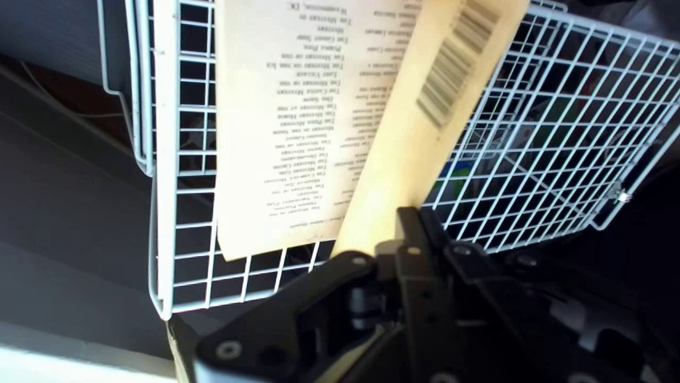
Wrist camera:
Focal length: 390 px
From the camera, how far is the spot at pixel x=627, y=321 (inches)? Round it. Roughly 4 inches.
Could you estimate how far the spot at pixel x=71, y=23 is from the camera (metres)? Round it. Roughly 0.47 metres.
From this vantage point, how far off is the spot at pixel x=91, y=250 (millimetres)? Roughly 547 millimetres.
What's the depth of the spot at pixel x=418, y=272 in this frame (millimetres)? Roughly 114 millimetres.
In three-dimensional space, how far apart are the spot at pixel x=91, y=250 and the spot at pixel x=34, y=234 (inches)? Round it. Roughly 3 inches.
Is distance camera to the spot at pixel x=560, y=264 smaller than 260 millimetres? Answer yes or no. Yes.
